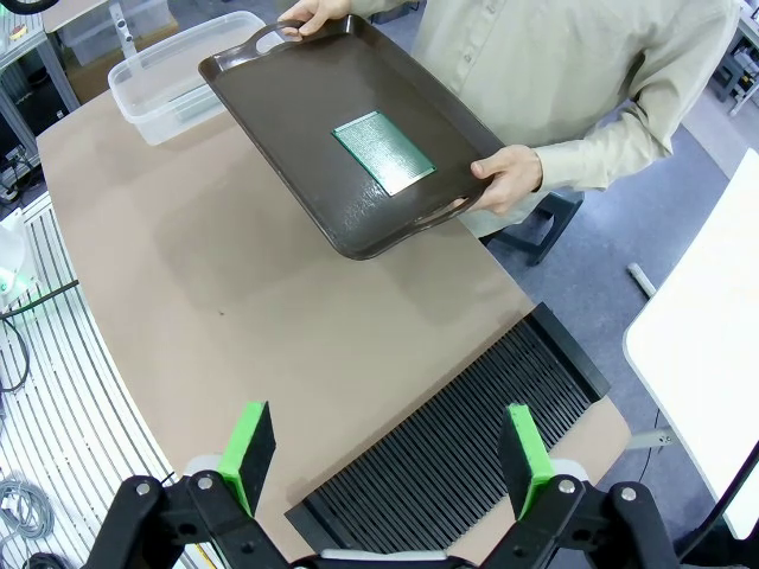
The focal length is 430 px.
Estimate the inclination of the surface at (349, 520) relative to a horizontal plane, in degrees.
2 deg
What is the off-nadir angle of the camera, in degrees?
23 deg
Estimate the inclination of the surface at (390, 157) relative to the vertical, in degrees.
86 deg
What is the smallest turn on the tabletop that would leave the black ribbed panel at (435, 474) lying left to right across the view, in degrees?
39 deg
